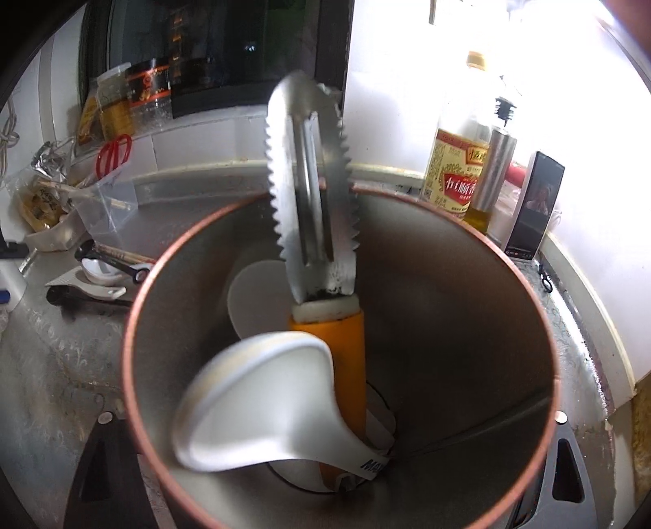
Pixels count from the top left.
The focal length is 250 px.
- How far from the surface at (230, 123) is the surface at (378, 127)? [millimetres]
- 202 mm
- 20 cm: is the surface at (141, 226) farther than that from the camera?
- Yes
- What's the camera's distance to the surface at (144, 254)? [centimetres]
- 24.4 cm
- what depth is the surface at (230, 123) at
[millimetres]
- 273 mm
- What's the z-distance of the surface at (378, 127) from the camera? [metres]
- 0.284 m
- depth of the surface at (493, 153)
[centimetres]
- 22.4 cm
